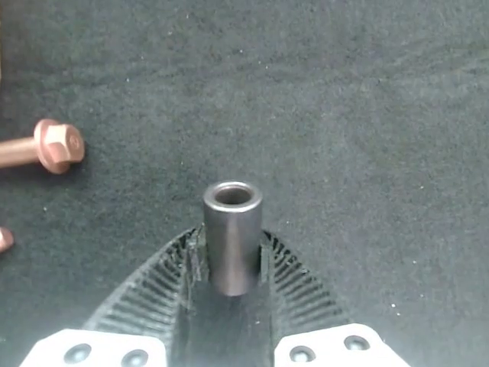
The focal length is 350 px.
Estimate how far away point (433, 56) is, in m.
0.161
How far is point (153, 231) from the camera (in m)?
0.146
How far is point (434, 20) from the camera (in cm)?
16.3
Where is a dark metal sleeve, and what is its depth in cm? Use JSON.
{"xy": [233, 218], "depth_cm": 10.7}
